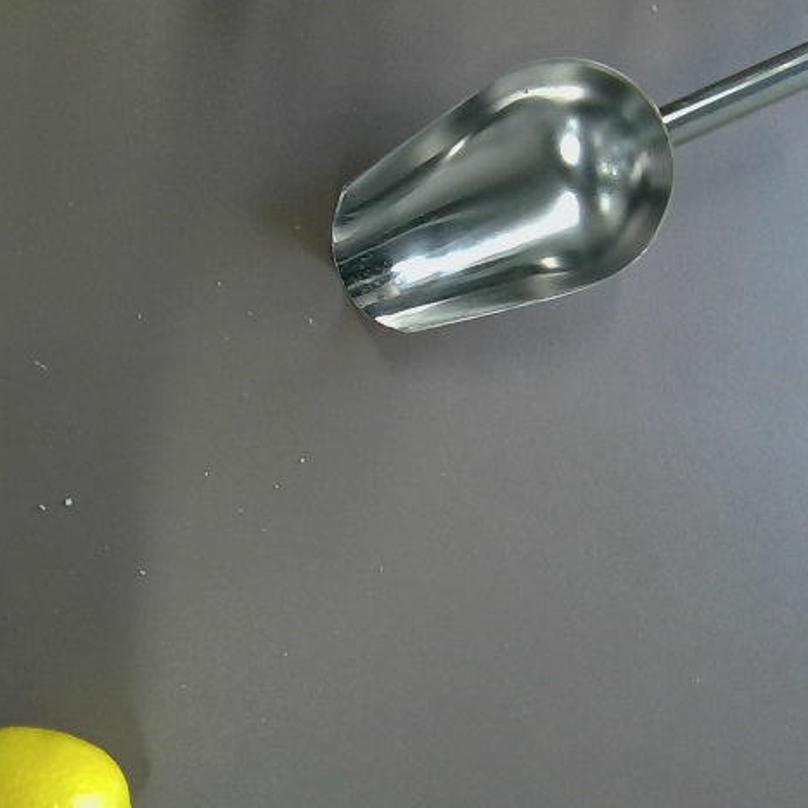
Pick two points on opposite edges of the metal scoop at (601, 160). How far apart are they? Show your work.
Physical span ≈ 8.8 cm
Opposite edges: (538, 63), (651, 235)
Span in the image = √((651 - 538)² + (235 - 63)²) = 206 px
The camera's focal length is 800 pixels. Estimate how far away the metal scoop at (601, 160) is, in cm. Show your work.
Distance from the camera = focal length · physical span / span in the image = 800 · 8.8 / 206 = 34.2 cm
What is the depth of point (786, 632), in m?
0.397
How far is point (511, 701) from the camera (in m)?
0.377
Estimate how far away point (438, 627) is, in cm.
37.2
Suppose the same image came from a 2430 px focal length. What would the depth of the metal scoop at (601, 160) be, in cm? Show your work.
Distance from the camera = focal length · physical span / span in the image = 2430 · 8.8 / 206 = 103.8 cm
